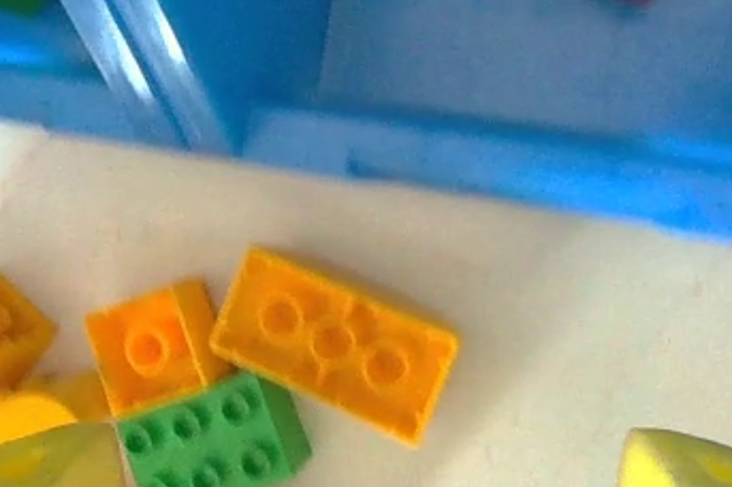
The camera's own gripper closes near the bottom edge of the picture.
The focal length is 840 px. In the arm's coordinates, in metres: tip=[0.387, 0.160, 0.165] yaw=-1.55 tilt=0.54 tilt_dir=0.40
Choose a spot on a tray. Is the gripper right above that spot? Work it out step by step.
Tray: at (536, 178)
Where the gripper would land: (483, 299)
Error right in the image ≈ 0.016 m
Error up in the image ≈ 0.034 m
Image right, in the arm's axes = (cos(yaw), sin(yaw)) = (cos(-1.55), sin(-1.55)) = (0.021, -1.000)
Image up, in the arm's axes = (-sin(yaw), cos(yaw)) = (1.000, 0.021)
Move = error right * image right + error up * image up = 0.016 * (0.021, -1.000) + 0.034 * (1.000, 0.021) = (0.034, -0.015) m
Target = tip + move = (0.387, 0.160) + (0.034, -0.015) = (0.421, 0.145) m
Length of the move = sqrt(0.034^2 + (-0.015)^2) = 0.037 m
Lined up (within 0.02 m)? 0.037 >= 0.02, so no
